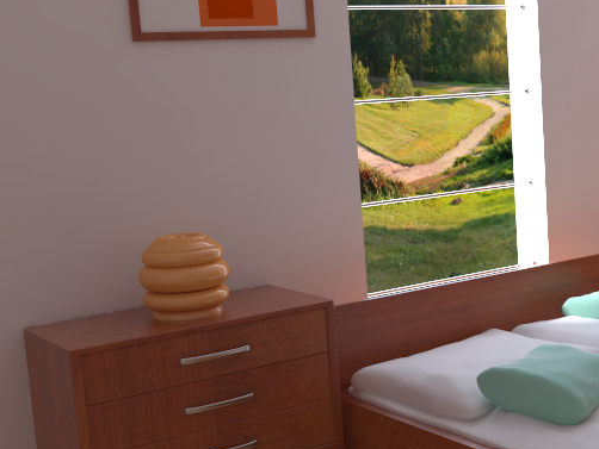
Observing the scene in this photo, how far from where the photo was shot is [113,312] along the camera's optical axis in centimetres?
333

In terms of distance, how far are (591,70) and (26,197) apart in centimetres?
235

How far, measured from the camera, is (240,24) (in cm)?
348

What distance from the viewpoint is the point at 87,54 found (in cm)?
324

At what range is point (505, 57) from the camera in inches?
254

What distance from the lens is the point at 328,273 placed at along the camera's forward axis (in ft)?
12.2

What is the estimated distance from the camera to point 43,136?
10.5 ft

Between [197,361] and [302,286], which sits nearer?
[197,361]

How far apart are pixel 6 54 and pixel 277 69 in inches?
34.3

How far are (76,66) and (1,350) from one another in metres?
0.86

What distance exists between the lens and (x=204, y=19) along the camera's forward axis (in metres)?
3.42

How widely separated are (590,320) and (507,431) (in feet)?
3.28

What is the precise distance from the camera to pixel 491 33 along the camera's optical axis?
21.0 ft

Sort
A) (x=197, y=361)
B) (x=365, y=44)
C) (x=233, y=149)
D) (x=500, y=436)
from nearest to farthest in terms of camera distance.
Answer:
(x=500, y=436) < (x=197, y=361) < (x=233, y=149) < (x=365, y=44)

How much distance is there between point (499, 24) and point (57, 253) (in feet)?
12.9

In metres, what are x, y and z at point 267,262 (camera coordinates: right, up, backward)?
(-0.10, -0.13, -3.59)

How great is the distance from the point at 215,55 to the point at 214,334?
3.09 ft

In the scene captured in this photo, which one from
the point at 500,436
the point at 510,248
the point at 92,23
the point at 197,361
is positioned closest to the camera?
the point at 500,436

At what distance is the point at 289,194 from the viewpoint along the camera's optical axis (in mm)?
3615

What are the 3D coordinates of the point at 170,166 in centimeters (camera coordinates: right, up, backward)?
(-40, 18, -340)

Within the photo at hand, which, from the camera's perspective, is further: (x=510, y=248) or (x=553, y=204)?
(x=510, y=248)

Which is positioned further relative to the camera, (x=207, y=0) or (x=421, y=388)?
(x=207, y=0)

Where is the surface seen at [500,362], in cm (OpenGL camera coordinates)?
(62, -43, -324)
